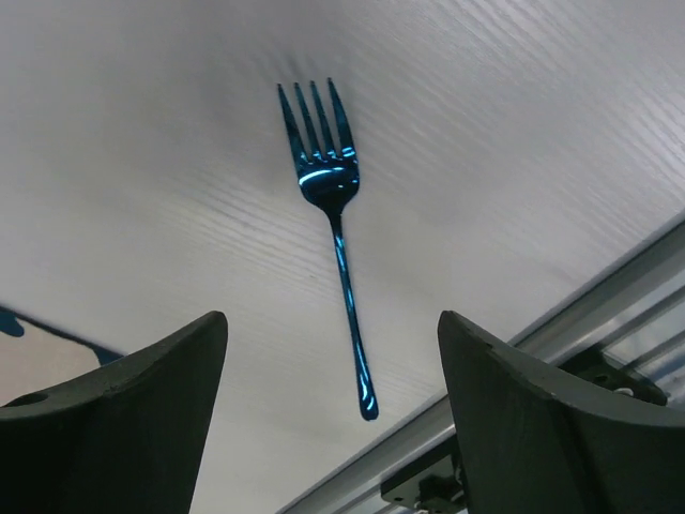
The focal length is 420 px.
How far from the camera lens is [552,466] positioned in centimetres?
7.0

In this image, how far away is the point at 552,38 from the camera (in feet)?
0.443

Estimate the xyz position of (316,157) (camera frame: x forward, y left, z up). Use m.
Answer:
(0.156, 0.010, 0.038)

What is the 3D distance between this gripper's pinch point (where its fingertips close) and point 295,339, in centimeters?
8.0

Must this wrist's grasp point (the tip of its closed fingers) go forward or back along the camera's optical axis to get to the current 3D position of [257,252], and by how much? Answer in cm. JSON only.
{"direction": "forward", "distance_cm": 3.8}

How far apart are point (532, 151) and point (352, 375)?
0.499 feet

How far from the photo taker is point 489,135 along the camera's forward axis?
0.509ft

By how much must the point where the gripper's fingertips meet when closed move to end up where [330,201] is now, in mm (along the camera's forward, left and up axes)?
(19, 1, 44)

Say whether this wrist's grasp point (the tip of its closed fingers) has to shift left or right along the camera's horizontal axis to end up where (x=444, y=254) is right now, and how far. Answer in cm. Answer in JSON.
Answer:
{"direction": "right", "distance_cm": 5.0}

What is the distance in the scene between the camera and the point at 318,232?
18.1 cm

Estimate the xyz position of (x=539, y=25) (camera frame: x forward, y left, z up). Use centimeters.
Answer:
(13.3, -6.3, 7.5)

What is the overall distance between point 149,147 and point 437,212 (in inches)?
4.57

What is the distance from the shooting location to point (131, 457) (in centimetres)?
8.0

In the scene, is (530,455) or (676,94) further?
(676,94)

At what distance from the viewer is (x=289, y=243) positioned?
0.606 feet

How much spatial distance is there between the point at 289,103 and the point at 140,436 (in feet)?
0.370

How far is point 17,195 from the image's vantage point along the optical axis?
0.553 ft

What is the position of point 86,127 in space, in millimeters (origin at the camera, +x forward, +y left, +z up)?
(152, 94, 49)

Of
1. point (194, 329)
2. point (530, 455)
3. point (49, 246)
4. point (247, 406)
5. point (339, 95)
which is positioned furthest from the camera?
point (247, 406)

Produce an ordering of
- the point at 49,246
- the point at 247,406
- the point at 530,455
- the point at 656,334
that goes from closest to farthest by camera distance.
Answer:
the point at 530,455 < the point at 49,246 < the point at 656,334 < the point at 247,406

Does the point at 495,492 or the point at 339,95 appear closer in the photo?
the point at 495,492

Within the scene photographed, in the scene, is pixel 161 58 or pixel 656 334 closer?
pixel 161 58

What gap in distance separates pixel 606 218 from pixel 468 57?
9.6 cm

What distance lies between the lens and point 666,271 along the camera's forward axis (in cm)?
19.5

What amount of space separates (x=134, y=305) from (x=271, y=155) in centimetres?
10.9

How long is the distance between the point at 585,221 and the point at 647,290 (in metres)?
0.059

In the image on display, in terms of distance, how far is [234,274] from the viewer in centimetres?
19.5
